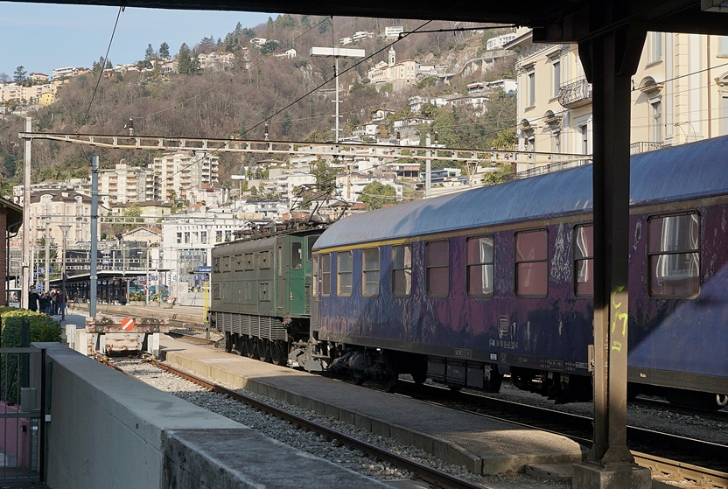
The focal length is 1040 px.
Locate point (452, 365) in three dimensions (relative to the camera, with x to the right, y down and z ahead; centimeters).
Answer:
(142, 193, 1654)

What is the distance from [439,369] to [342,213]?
10.1m

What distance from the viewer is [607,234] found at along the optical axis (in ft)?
33.8

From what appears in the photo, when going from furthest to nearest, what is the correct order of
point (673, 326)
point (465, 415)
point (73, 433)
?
1. point (465, 415)
2. point (673, 326)
3. point (73, 433)

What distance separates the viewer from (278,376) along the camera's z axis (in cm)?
2209

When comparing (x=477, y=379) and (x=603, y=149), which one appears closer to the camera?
(x=603, y=149)

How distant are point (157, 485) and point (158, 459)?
0.15 meters

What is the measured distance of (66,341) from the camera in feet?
82.2

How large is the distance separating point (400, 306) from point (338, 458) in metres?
5.68

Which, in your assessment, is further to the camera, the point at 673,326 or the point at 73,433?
the point at 673,326

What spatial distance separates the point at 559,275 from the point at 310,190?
61.6 feet

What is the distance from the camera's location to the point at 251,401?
18.4 metres

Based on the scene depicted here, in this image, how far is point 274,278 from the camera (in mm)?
26216

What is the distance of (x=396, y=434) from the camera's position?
13.8 m

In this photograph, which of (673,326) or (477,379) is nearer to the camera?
(673,326)

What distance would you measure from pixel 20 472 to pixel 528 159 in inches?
1448

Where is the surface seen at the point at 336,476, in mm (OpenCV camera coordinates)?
(-117, 992, 4459)

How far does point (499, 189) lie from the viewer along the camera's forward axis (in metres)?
15.4

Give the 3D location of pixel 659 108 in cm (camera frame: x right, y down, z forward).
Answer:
(1154, -533, 4021)

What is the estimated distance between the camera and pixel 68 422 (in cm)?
935

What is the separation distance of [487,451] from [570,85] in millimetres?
36501

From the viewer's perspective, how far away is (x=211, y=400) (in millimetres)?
19340

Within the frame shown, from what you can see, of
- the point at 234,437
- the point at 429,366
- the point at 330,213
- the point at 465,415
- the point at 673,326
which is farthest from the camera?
the point at 330,213
